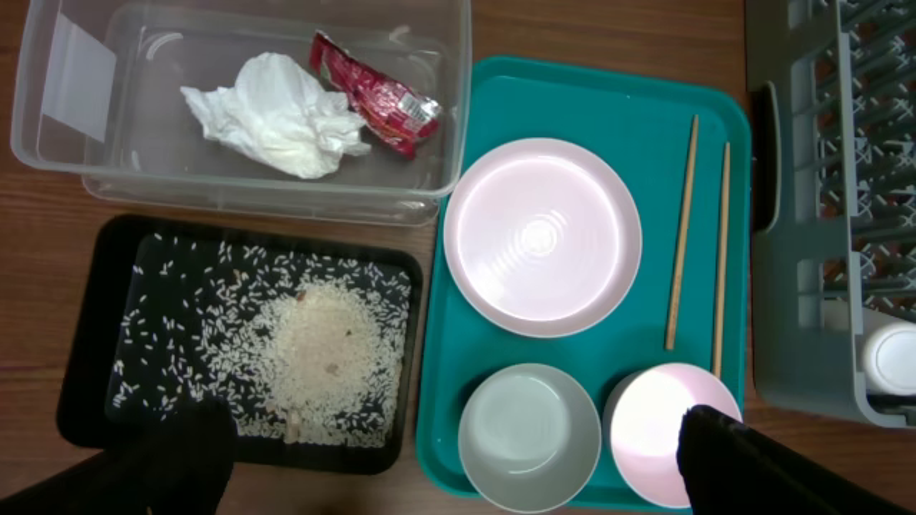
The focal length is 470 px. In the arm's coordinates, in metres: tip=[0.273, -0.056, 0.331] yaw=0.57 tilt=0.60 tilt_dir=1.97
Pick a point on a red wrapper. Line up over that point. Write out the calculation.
Red wrapper: at (398, 113)
Spot straight below the gripper: (416, 343)
Offset right in the picture: about -0.021 m
Offset up in the picture: about 0.207 m
Picture right, in the arm's axes = (cos(yaw), sin(yaw)) = (cos(0.57), sin(0.57)) = (0.842, 0.540)
Picture up, in the arm's axes = (-sin(yaw), cos(yaw)) = (-0.540, 0.842)
Move = offset right * picture right + offset up * picture up = -0.021 * (0.842, 0.540) + 0.207 * (-0.540, 0.842) = (-0.129, 0.163) m
New position = tip + move = (0.273, -0.056) + (-0.129, 0.163) = (0.144, 0.107) m
Distance to move = sqrt((-0.129)^2 + 0.163^2) = 0.208 m
Already lined up (within 0.02 m)? 0.208 >= 0.02, so no
